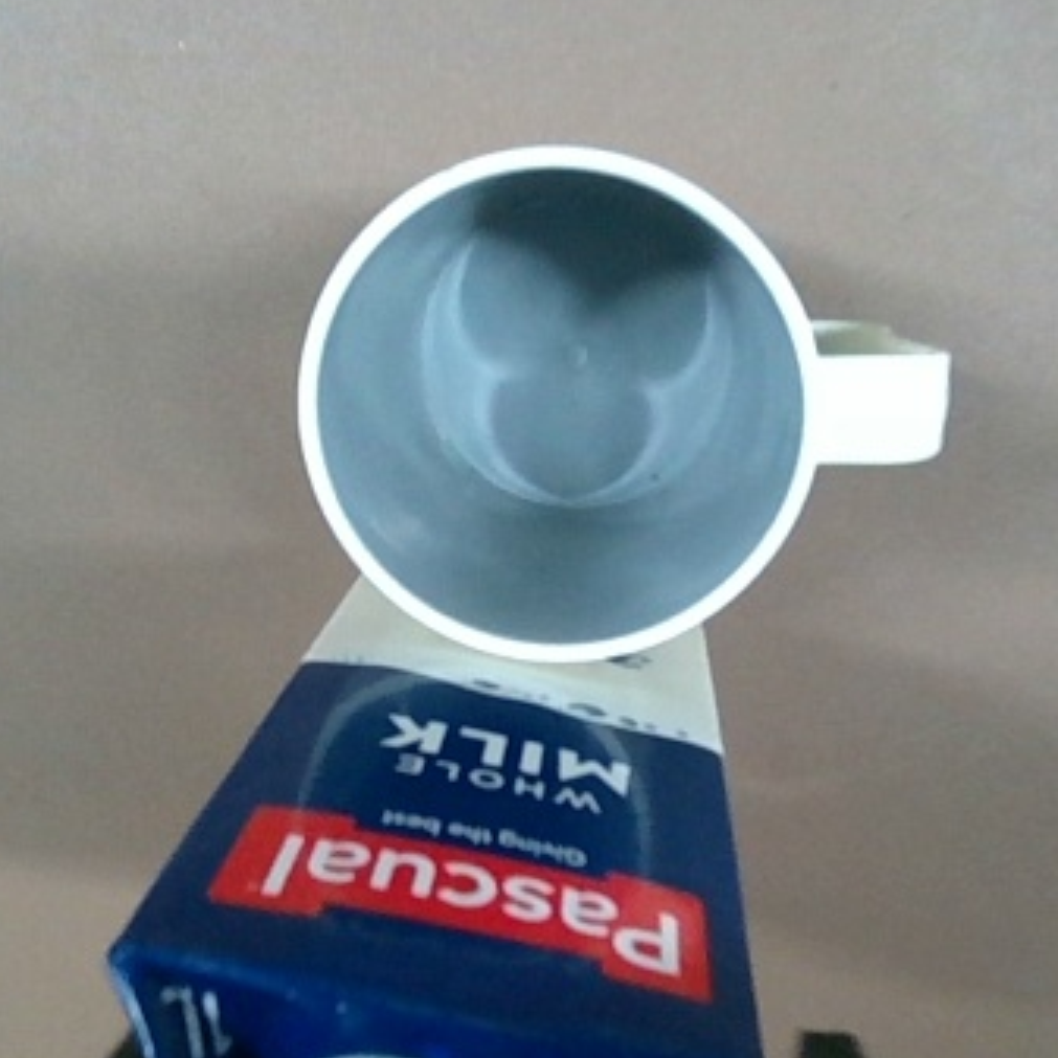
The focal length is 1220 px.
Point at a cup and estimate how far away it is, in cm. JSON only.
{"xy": [572, 390], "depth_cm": 28.5}
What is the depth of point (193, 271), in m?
0.28
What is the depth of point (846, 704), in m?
0.31
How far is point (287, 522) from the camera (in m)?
0.30
